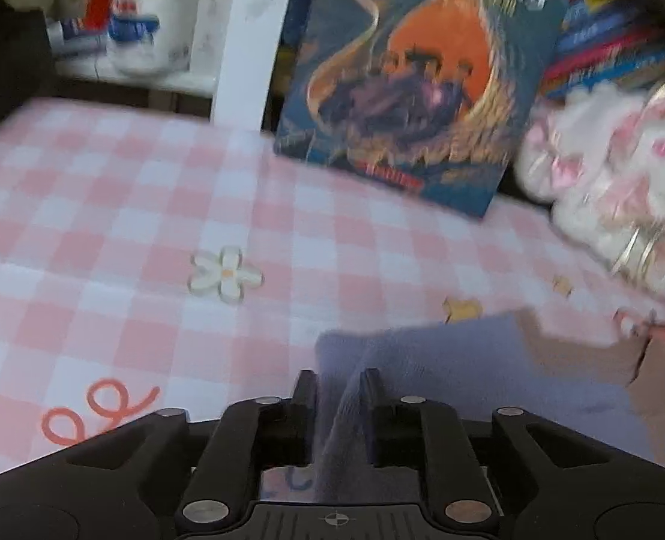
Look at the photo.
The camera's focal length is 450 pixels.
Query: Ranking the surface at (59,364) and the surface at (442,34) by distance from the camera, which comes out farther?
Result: surface at (442,34)
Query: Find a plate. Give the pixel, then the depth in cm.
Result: Not found.
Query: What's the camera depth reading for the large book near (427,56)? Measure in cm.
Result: 26.8
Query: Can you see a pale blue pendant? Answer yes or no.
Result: No.
